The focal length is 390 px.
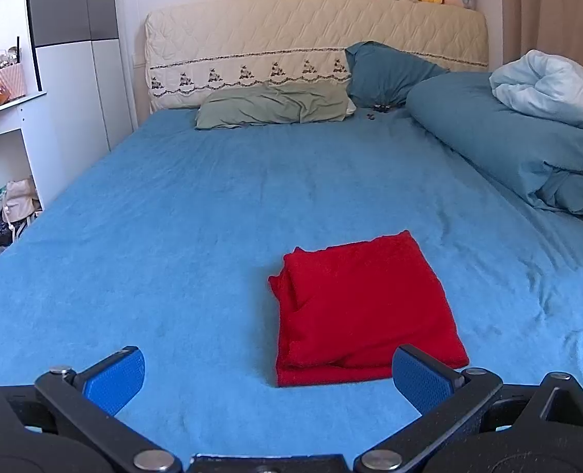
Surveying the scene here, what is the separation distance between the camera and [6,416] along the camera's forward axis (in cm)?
6.0

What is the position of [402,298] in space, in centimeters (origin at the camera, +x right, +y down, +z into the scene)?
(13.6, 7.4, 45.1)

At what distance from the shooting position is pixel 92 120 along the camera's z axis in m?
1.418

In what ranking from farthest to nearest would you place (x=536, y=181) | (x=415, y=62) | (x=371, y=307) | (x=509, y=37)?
(x=415, y=62)
(x=509, y=37)
(x=536, y=181)
(x=371, y=307)

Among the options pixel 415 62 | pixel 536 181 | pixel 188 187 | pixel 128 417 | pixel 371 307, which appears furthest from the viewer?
pixel 415 62

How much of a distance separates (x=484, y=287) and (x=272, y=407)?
0.366 metres

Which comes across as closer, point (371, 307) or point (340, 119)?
point (371, 307)

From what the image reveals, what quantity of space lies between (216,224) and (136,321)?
28.7cm

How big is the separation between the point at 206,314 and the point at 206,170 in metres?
0.598

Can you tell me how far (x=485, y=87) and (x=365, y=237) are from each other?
86.5cm

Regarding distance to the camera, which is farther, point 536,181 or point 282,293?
point 536,181

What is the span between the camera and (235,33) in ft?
5.518

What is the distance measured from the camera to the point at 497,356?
0.402 metres

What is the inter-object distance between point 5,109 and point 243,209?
816 millimetres

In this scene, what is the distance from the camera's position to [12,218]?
1.025 metres

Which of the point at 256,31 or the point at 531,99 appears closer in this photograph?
the point at 531,99

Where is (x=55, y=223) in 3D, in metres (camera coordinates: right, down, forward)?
(-0.532, -0.036, 0.756)

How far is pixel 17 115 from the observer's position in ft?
2.919

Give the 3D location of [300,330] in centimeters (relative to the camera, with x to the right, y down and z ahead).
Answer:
(1.0, 10.3, 41.4)

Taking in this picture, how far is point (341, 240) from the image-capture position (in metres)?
0.667

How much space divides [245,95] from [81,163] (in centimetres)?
71.5

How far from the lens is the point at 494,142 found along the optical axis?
0.851 meters

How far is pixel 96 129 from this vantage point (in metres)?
1.458
